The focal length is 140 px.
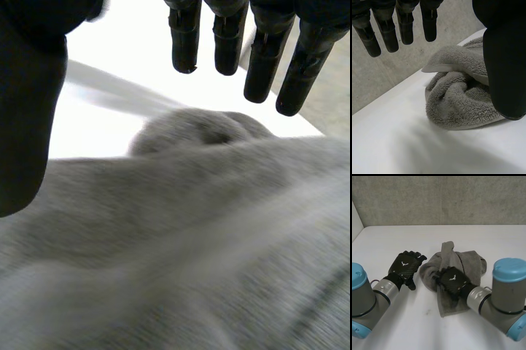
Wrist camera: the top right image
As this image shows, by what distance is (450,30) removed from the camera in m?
0.830

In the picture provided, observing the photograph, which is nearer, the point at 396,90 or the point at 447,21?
the point at 396,90

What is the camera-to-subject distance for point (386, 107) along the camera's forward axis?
516mm

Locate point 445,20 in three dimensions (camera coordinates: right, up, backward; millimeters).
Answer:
(35, 374, -806)

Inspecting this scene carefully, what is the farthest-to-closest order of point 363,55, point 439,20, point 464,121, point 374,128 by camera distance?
point 439,20 > point 363,55 > point 374,128 > point 464,121

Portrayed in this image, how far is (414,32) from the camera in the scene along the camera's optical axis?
2.316 ft

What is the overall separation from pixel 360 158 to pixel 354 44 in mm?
443

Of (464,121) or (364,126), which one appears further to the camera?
(364,126)

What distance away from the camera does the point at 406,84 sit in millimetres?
637

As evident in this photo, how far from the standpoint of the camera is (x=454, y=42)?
0.851m

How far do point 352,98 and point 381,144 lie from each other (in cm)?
32.0

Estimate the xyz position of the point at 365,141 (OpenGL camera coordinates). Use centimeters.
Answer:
(-20.1, -14.9, -38.2)

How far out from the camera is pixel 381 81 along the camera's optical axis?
24.88 inches

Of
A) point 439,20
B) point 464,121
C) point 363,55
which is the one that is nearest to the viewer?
point 464,121

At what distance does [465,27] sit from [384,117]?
722 millimetres

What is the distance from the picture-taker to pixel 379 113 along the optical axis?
0.494m

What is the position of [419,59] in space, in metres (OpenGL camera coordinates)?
(-0.100, 0.141, -0.731)

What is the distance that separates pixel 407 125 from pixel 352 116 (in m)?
0.307

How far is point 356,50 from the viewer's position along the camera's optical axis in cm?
56.8

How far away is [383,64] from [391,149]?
418mm

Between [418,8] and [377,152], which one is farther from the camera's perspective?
[418,8]

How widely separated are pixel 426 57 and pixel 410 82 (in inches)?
7.33

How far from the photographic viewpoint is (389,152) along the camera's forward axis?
12.51 inches
